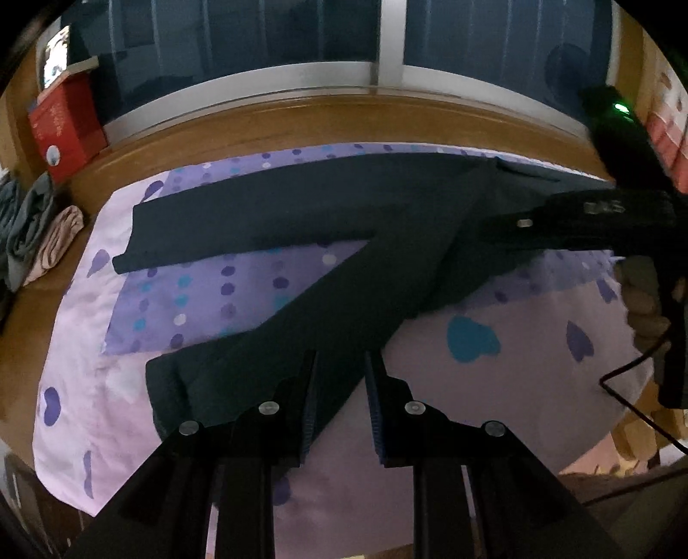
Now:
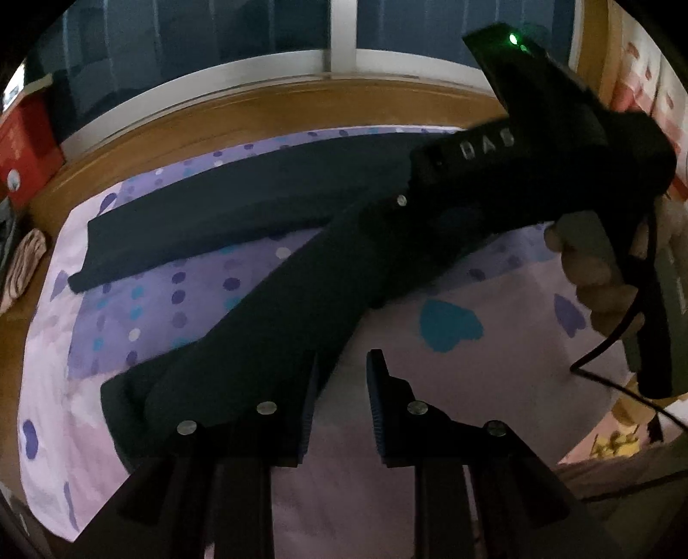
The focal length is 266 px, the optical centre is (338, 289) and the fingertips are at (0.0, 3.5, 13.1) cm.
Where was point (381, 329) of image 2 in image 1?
[412, 338]
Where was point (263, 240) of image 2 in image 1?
[311, 245]
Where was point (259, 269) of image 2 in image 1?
[306, 273]
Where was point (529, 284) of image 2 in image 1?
[545, 310]
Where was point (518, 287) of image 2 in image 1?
[535, 312]
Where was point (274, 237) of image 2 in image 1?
[321, 244]
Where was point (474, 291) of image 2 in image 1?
[497, 312]
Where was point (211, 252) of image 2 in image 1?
[260, 251]
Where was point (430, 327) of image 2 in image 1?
[455, 340]
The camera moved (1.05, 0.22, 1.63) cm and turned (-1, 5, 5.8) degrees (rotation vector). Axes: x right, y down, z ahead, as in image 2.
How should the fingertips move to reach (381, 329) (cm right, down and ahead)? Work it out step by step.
Same point in image 1: (412, 338)
Lens distortion: too large to triangulate
Depth ≈ 14.2 cm
Right of the camera = (x - centre x) · depth / focal length = (381 - 338) · 14.2 / 266 = 2.3 cm
Down from the camera = (y - centre y) · depth / focal length = (329 - 289) · 14.2 / 266 = 2.1 cm
Offset = (right, down, depth) - fingertips = (2.3, 2.1, 14.2) - (0.0, 3.5, 13.1) = (2.3, -1.4, 1.1) cm
Between the fingers? maybe
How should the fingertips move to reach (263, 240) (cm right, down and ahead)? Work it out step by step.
Same point in image 1: (311, 245)
Lens distortion: too large to triangulate
Depth ≈ 18.7 cm
Right of the camera ≈ -5.5 cm
Down from the camera ≈ -3.7 cm
Offset = (right, down, depth) - fingertips = (-5.5, -3.7, 18.7) - (0.0, 3.5, 13.1) = (-5.5, -7.2, 5.6) cm
Between the fingers? no
